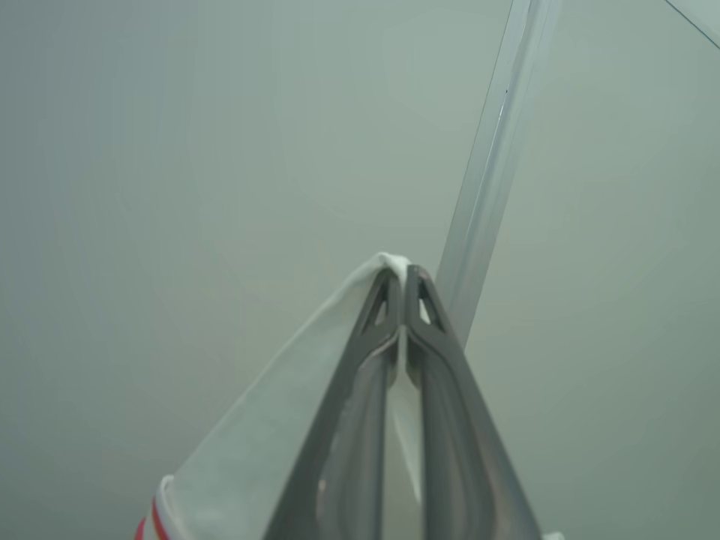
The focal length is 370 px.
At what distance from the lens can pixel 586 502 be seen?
0.62 m

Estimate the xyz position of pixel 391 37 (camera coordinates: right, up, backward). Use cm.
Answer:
(3.5, 26.1, -39.8)

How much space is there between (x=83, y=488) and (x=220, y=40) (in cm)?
44.7

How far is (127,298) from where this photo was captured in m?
0.35

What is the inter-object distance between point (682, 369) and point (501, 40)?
0.70 metres

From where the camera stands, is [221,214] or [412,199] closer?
[221,214]

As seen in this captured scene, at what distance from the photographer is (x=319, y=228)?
1.322 ft

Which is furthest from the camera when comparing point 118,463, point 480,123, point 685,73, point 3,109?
point 685,73

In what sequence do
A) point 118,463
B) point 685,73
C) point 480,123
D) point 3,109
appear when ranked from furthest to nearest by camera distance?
point 685,73, point 480,123, point 118,463, point 3,109

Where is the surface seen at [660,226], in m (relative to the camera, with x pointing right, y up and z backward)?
(0.516, 0.075, -0.581)

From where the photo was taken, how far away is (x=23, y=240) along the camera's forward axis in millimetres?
319

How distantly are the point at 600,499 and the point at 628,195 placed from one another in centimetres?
54.4

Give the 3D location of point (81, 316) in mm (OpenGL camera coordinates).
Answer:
(-249, -42, -341)

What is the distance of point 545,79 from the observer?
467mm

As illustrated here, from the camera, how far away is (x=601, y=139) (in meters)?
0.51

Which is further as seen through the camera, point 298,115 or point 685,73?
point 685,73

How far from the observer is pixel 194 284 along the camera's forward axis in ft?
1.22

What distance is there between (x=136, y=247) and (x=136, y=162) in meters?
0.08

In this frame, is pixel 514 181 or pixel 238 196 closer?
pixel 238 196

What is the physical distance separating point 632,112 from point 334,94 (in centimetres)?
47.8

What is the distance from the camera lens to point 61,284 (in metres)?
0.33

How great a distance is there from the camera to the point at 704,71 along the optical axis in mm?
571

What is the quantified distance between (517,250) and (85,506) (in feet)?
1.84
